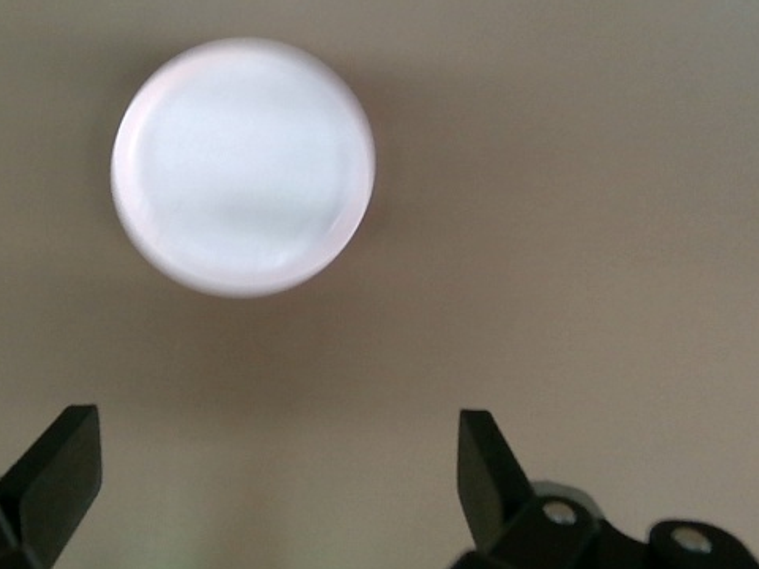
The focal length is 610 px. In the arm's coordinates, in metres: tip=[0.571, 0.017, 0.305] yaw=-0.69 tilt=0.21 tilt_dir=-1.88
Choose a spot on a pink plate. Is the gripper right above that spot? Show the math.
Pink plate: pixel (242, 166)
Where the gripper would land: (272, 156)
Error right in the image ~ -0.023 m
Error up in the image ~ -0.007 m
Image right, in the arm's axes = (cos(yaw), sin(yaw)) = (cos(-0.69), sin(-0.69)) = (0.771, -0.637)
Image up, in the arm's axes = (-sin(yaw), cos(yaw)) = (0.637, 0.771)
Move = error right * image right + error up * image up = -0.023 * (0.771, -0.637) + (-0.007) * (0.637, 0.771) = (-0.022, 0.009) m
Target = tip + move = (0.571, 0.017) + (-0.022, 0.009) = (0.549, 0.026) m
Length of the move = sqrt((-0.022)**2 + 0.009**2) = 0.024 m
Lined up (within 0.02 m)? 0.024 >= 0.02, so no
